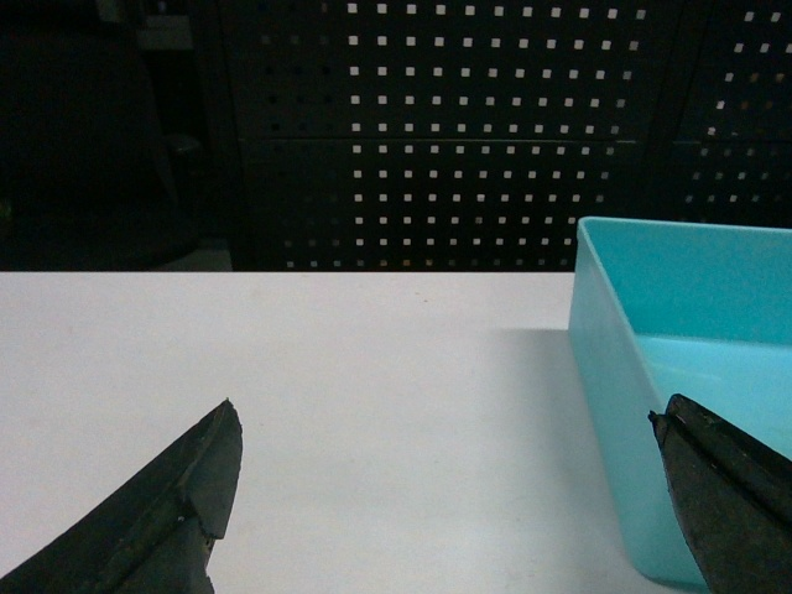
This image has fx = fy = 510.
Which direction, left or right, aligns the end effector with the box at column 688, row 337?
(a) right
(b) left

(a)

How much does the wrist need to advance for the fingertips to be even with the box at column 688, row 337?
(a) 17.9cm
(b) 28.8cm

(b)

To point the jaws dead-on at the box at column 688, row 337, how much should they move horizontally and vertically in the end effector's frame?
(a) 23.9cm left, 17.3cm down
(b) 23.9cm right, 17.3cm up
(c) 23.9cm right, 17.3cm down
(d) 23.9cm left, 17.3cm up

(c)

